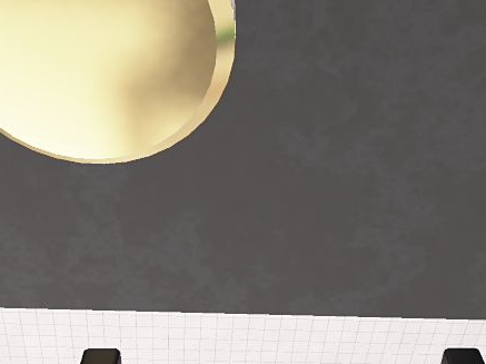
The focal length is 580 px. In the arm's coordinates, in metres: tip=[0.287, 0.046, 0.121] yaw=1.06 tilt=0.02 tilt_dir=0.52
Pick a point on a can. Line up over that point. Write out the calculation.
Can: at (91, 5)
Going straight down, the gripper lands at: (254, 73)
Error right in the image ≈ -0.040 m
Error up in the image ≈ 0.072 m
Image right, in the arm's axes = (cos(yaw), sin(yaw)) = (cos(1.06), sin(1.06)) = (0.489, 0.872)
Image up, in the arm's axes = (-sin(yaw), cos(yaw)) = (-0.872, 0.489)
Move = error right · image right + error up · image up = -0.040 · (0.489, 0.872) + 0.072 · (-0.872, 0.489) = (-0.082, 0.000) m
Target = tip + move = (0.287, 0.046) + (-0.082, 0.000) = (0.205, 0.046) m
Length of the move = √((-0.082)² + 0.000²) = 0.082 m
Lined up to begin with (within 0.02 m)? 0.082 ≥ 0.02, so no
